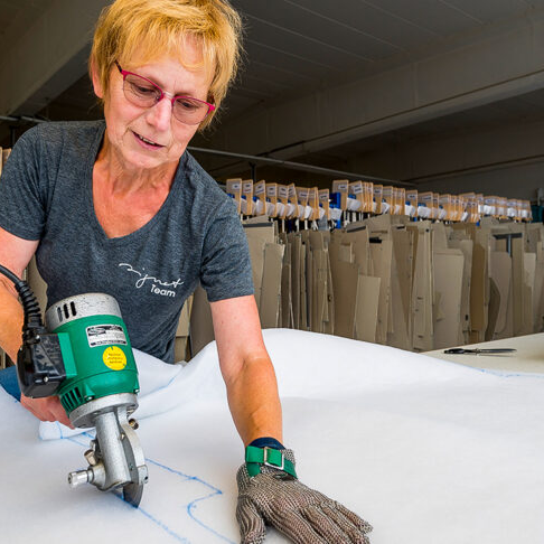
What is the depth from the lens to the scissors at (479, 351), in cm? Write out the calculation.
Opposite edges: (443, 350), (515, 351)
True span across the view ~ 18.6 cm
Span in the image = sqrt((515 - 443)**2 + (351 - 350)**2) = 72 px
Focal length ~ 570 px
Depth = focal length * true span / span in the image = 570 * 18.6 / 72 = 147.2 cm
